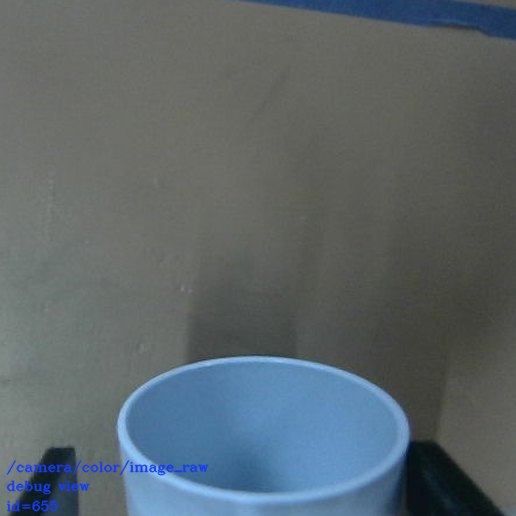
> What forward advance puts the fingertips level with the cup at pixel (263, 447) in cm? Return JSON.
{"answer_cm": 1.9}
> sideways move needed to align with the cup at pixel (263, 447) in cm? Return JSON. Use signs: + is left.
{"left_cm": -1.0}
